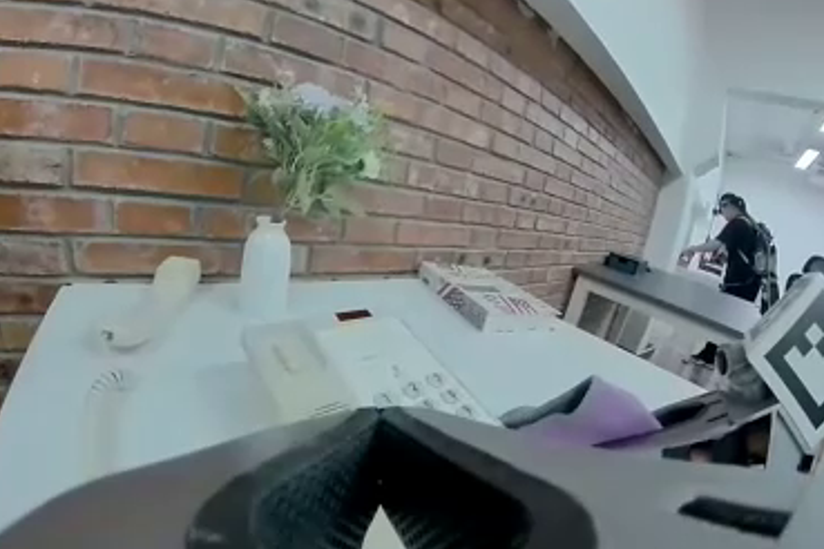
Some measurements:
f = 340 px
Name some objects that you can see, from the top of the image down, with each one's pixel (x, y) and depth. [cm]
flower bouquet: [318, 143], 40.0 cm
white vase: [266, 251], 39.9 cm
white box: [492, 304], 53.5 cm
white box: [311, 367], 24.5 cm
purple cloth: [606, 413], 18.0 cm

